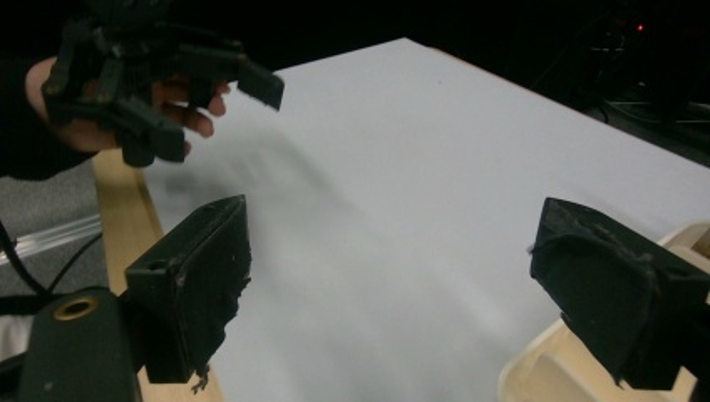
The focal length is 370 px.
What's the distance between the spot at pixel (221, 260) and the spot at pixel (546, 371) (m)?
Approximately 0.173 metres.
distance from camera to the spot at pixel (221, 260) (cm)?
The spot at pixel (221, 260) sits about 7.8 centimetres away.
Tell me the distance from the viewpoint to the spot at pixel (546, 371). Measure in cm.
I'd estimate 17.7 centimetres.
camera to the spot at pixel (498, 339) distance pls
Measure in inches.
Its depth is about 9.7 inches.
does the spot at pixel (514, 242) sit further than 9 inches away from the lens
yes
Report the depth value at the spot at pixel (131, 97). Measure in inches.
7.9 inches from the camera.
